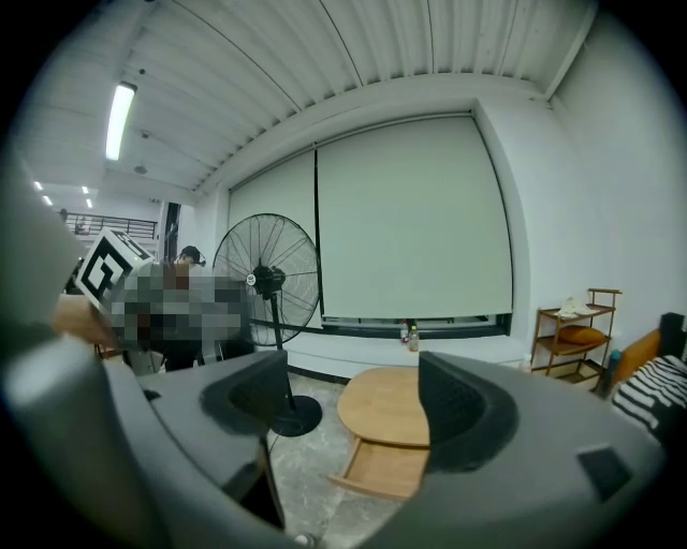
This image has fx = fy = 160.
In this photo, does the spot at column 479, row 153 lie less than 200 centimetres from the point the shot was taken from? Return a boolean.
true
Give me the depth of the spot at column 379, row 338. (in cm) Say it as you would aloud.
one hundred fifty-seven centimetres
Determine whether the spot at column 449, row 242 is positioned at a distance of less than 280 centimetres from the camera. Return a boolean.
true
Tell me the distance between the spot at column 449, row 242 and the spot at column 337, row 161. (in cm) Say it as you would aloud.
one hundred thirty-nine centimetres
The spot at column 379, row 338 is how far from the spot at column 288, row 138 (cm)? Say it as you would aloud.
two hundred forty-eight centimetres
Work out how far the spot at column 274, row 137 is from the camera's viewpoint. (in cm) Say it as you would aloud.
one hundred fifty-nine centimetres
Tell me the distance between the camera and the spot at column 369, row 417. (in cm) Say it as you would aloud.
fifty-six centimetres
